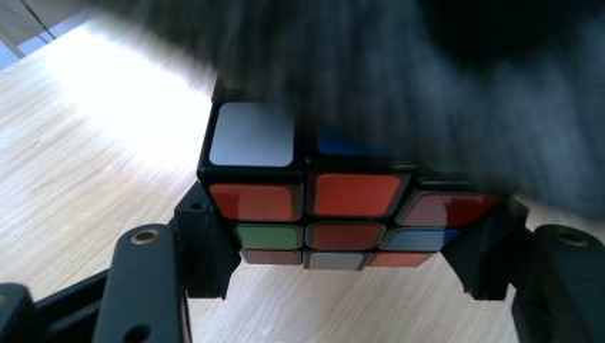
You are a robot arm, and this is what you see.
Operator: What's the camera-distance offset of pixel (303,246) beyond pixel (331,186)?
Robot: 2.2 centimetres.
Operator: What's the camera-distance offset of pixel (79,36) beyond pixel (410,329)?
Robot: 24.9 centimetres.
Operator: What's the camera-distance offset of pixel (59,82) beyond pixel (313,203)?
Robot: 26.7 centimetres.
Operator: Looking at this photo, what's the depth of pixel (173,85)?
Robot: 29.2 centimetres.
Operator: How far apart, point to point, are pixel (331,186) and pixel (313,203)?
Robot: 0.7 centimetres.
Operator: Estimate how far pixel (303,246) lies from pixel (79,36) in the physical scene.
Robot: 46.2 centimetres.
